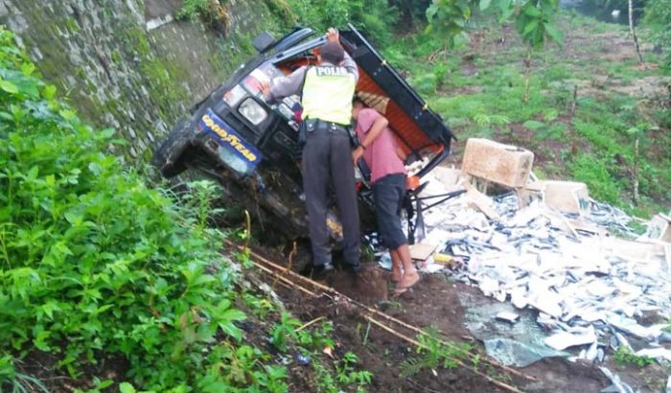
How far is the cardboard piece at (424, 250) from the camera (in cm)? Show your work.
Opposite edges: (408, 247), (436, 247)
Real size ≈ 30.6 cm
Apparent size = 436 - 408 = 28 px
Focal length ≈ 730 px
Distance = focal length × real size / apparent size = 730 × 30.6 / 28 = 797.8 cm
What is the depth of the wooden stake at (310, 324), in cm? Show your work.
Opposite edges: (294, 330), (325, 316)
Real size ≈ 22.8 cm
Apparent size = √((325 - 294)² + (330 - 316)²) = 34 px
Distance = focal length × real size / apparent size = 730 × 22.8 / 34 = 489.5 cm
